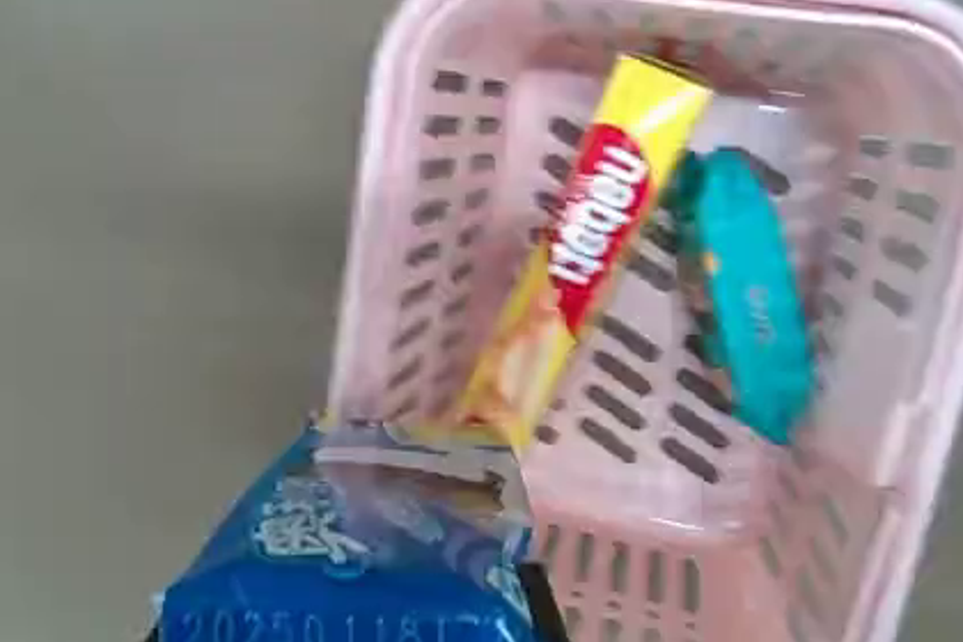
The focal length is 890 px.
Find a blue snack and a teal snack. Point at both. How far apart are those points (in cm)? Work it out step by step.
Blue snack: pixel (356, 636), depth ≈ 11.8 cm
Teal snack: pixel (746, 290), depth ≈ 38.1 cm
Offset across the image ≈ 15.4 cm
Depth offset = 38.1 - 11.8 = 26.3 cm
Distance = sqrt(offset across the image^2 + depth offset^2) = sqrt(15.4^2 + 26.3^2) = 30.5 cm
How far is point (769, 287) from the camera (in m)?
0.38
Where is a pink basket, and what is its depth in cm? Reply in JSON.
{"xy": [445, 122], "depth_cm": 33.3}
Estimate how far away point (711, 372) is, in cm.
43.5
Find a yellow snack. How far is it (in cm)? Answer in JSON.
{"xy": [578, 273], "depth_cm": 34.7}
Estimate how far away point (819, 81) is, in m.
0.38
